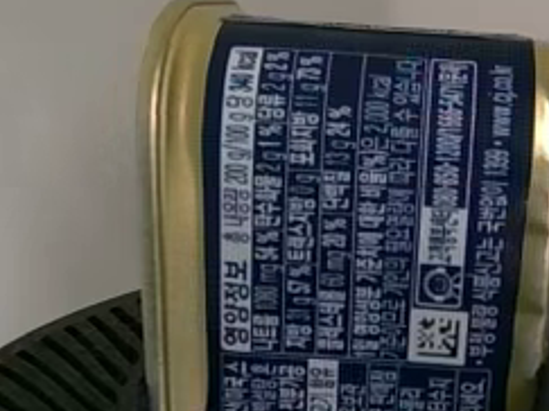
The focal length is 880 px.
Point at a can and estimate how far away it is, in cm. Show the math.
Location: (373, 342)
Opposite edges: (147, 330), (544, 338)
Apparent size = sqrt((544 - 147)^2 + (338 - 330)^2) = 397 px
True size: about 4.7 cm
Distance from the camera = focal length * true size / apparent size = 880 * 4.7 / 397 = 10.4 cm
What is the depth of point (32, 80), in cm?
21.1
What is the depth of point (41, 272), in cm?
22.2
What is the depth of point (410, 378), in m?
0.10
